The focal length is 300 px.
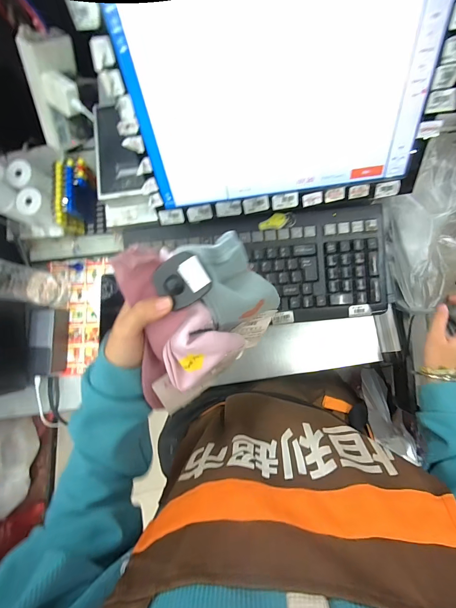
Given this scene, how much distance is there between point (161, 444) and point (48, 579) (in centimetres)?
34.3

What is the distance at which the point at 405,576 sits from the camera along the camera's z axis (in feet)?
0.630

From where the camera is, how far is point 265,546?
209mm

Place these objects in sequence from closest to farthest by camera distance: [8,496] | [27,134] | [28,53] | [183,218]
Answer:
[183,218] < [28,53] < [27,134] < [8,496]

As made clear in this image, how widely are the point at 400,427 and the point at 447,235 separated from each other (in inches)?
16.08

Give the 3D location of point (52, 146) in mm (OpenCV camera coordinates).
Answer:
(-338, -304, 575)

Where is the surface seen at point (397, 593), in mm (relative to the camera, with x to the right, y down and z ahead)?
(103, 177, 182)

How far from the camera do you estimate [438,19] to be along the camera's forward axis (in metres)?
0.275

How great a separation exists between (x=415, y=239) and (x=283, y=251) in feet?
0.704

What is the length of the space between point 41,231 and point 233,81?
1.464 feet

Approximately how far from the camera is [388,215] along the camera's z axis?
0.488 m

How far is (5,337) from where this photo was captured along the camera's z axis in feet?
1.917

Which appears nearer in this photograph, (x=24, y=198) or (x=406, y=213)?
(x=406, y=213)

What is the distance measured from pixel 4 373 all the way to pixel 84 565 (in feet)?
1.508

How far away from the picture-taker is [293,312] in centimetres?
45.1

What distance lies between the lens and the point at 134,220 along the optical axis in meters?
0.446

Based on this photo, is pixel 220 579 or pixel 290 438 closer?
pixel 220 579

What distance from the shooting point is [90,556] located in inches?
10.14

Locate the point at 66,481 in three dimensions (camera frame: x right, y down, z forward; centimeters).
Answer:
(-16.4, 18.1, 30.3)

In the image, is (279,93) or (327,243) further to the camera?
(327,243)

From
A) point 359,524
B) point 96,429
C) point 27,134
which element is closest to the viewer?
point 359,524

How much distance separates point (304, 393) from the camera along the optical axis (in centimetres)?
52.3

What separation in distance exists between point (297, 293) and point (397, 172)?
195 millimetres
